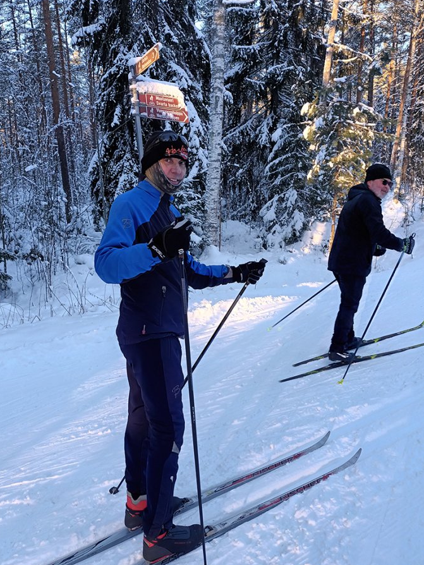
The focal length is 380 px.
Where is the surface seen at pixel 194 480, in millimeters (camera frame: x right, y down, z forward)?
(-120, 1386, 2717)

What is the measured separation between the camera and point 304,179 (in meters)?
12.6

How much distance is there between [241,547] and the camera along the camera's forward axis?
2.14 metres

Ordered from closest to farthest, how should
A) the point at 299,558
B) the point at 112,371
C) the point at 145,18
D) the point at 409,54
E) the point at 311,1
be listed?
the point at 299,558 → the point at 112,371 → the point at 145,18 → the point at 311,1 → the point at 409,54

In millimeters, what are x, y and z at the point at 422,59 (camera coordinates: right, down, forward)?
(9192, -9736, 16672)

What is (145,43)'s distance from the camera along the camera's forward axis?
29.1 ft

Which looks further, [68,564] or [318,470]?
[318,470]

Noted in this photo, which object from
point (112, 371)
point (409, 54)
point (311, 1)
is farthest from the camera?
point (409, 54)

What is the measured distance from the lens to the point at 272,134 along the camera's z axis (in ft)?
42.5

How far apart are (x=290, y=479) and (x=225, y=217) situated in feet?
52.9

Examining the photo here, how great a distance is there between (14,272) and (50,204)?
8.77 ft

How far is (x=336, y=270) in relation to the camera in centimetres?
463

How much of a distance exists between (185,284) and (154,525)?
4.28 feet

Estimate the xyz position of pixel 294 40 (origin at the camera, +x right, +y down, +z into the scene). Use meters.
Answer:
(2.75, -8.10, 12.73)

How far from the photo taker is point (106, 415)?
3663 millimetres

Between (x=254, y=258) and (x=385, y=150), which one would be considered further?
(x=385, y=150)

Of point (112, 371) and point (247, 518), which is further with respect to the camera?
point (112, 371)

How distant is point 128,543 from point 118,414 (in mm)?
1510

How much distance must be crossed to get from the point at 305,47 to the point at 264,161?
12.8ft

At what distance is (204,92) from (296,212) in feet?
15.7

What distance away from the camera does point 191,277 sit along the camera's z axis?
2540mm

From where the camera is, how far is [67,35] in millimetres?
18463

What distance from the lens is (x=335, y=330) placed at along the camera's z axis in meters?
4.67
